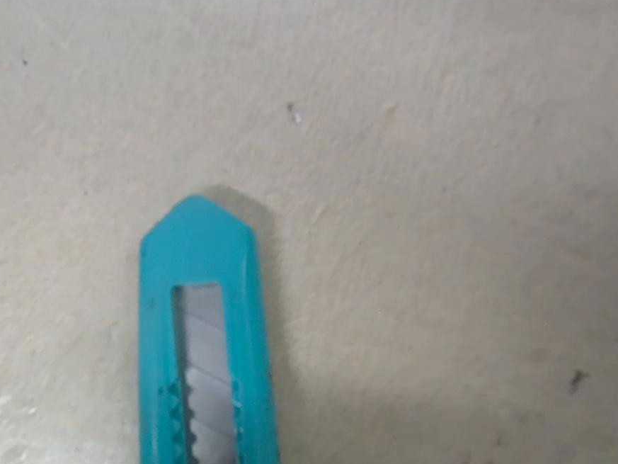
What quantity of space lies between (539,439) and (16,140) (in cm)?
12.4

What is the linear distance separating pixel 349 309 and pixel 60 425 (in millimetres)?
66

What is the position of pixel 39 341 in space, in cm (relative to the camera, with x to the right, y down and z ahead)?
(-5.8, 2.2, 9.4)

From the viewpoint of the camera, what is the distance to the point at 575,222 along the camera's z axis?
10.7cm

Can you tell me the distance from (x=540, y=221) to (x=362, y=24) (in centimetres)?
5.2

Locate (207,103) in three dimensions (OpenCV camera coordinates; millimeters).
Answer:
(-22, -25, 104)

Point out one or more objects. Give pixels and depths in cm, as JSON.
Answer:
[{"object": "teal plastic snap-blade knife", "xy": [206, 394], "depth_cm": 8.6}]

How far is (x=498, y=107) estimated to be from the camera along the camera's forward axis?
0.109 metres

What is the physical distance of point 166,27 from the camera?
0.106 metres

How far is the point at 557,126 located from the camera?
109mm

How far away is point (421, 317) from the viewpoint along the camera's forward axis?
10.2 cm

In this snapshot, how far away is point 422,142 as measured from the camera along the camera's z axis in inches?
4.19

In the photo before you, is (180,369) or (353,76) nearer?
(180,369)

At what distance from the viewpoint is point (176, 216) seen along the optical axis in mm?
90

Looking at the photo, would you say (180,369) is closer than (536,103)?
Yes

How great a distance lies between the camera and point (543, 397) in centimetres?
10.1

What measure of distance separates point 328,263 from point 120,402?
0.052m
